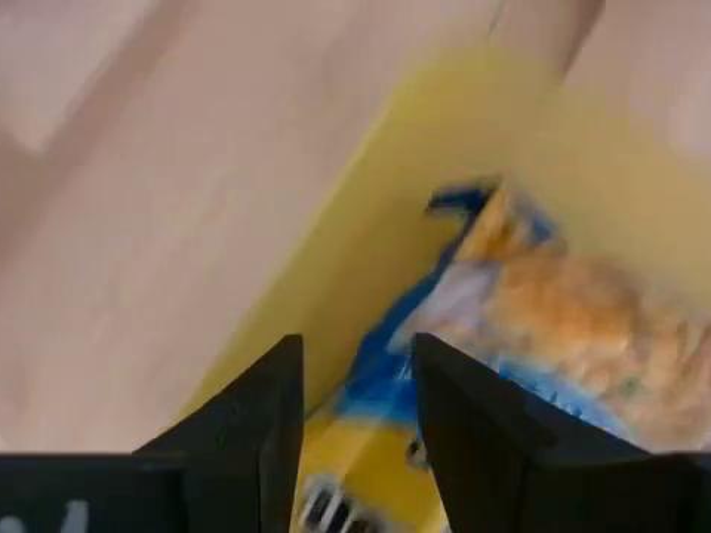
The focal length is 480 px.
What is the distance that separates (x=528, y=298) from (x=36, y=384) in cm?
14.6

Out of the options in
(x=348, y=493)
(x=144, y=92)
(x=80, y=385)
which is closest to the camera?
(x=348, y=493)

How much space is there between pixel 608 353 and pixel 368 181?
0.09m

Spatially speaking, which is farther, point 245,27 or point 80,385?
point 245,27

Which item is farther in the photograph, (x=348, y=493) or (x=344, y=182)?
(x=344, y=182)

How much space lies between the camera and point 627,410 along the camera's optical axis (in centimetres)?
12.7

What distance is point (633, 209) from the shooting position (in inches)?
6.90

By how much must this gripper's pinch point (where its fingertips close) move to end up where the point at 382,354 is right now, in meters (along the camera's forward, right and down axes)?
(0.014, 0.005, 0.003)

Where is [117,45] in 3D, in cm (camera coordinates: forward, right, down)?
(16.5, -8.5, -7.9)

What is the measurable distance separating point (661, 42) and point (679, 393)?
133 millimetres

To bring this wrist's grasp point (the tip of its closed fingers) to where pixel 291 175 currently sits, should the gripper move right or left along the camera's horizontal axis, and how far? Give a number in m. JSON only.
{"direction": "left", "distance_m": 0.024}

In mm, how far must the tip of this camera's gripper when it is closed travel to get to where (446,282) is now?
31

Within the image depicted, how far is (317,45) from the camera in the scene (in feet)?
0.57

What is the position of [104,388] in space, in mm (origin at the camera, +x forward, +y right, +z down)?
(143, -78, 38)

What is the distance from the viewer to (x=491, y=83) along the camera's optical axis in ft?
0.58

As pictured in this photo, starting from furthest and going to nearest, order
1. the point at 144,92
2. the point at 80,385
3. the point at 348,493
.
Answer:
the point at 144,92, the point at 80,385, the point at 348,493

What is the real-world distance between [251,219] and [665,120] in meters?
0.15

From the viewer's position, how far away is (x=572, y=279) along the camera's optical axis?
130mm

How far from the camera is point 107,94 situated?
0.16 meters

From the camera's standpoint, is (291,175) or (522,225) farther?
(291,175)

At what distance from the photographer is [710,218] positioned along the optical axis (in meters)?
0.18

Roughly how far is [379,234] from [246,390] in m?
0.10

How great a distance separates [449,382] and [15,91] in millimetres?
174

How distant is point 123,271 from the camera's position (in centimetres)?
15.0

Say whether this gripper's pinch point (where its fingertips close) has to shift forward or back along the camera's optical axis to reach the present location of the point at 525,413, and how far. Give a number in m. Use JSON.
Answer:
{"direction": "back", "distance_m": 0.040}

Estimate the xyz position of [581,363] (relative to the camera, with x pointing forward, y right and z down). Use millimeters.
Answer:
(125, 56, 24)

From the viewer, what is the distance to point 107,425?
14.1cm
